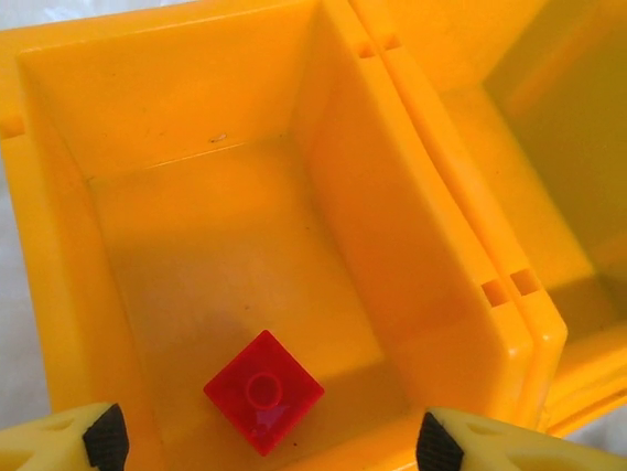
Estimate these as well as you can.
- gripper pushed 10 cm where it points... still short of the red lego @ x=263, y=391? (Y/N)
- N
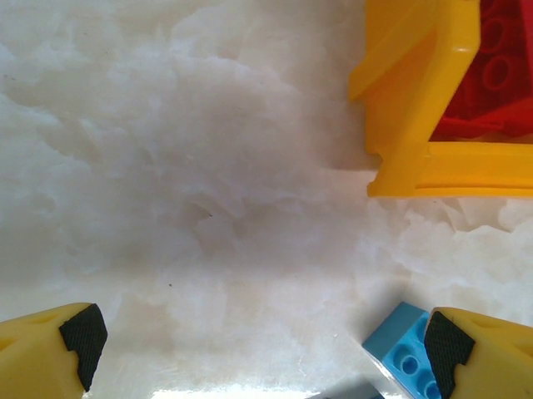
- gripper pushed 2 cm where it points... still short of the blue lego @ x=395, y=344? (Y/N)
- Y
